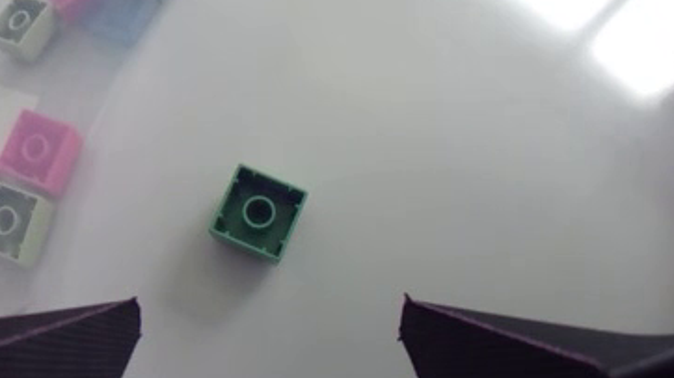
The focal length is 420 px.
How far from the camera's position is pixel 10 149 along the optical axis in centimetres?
14.8

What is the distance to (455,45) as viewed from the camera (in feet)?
0.80

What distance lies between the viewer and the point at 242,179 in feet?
0.58

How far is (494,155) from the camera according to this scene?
0.23 meters

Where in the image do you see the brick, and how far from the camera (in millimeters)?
(259, 215), 176 millimeters

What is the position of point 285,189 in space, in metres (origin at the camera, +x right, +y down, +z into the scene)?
(-0.021, 0.000, 0.174)

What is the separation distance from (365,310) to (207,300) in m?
0.07

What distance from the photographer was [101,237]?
173mm

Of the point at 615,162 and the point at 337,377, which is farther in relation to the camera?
the point at 615,162

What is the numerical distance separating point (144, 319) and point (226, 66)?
0.13 m

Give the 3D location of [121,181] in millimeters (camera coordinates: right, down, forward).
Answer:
(-102, -4, 183)

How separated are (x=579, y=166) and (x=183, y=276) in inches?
9.39

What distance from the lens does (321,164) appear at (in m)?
0.20

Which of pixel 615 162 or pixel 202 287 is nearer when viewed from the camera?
pixel 202 287

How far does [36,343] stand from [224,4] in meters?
0.21

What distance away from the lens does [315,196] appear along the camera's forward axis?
199 mm

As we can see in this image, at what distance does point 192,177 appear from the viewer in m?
0.19

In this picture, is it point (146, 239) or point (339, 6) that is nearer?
point (146, 239)
